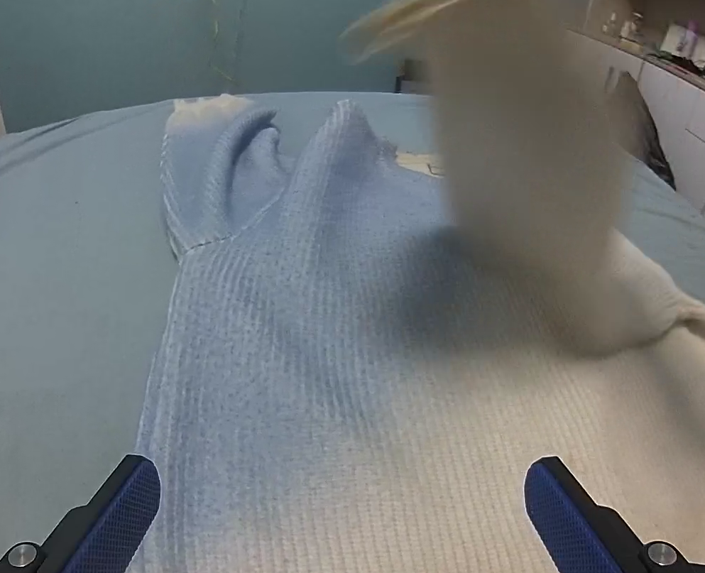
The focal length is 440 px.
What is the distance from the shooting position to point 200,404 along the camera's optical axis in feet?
0.831

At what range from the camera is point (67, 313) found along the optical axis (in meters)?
0.312

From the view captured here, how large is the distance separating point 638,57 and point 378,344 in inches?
60.89

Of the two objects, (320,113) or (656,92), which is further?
(656,92)

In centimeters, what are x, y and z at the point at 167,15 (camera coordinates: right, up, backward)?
(-64.8, 99.6, -126.1)

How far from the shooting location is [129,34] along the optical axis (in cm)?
126.7

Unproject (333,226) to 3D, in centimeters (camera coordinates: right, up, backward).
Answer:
(-1.6, 5.1, -37.1)

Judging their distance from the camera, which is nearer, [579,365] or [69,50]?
[579,365]

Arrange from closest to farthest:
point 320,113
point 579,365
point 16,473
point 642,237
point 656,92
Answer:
point 16,473, point 579,365, point 642,237, point 320,113, point 656,92

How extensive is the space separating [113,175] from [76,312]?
0.261 meters

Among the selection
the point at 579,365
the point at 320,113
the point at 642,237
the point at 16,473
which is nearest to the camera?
the point at 16,473

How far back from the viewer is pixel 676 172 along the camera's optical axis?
3.578 ft

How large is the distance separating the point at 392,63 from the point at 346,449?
1.603 m

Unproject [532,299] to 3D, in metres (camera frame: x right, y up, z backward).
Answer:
(0.147, -0.008, -0.339)

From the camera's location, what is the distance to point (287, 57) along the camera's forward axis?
145.1cm

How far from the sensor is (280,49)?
1.429 metres

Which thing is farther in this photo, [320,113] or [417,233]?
[320,113]

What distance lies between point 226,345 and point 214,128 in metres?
0.382

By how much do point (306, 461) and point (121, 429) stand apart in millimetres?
121

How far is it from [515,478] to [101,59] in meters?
1.777

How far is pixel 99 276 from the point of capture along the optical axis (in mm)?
349

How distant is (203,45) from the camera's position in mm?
1361

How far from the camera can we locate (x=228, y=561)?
18.3 centimetres
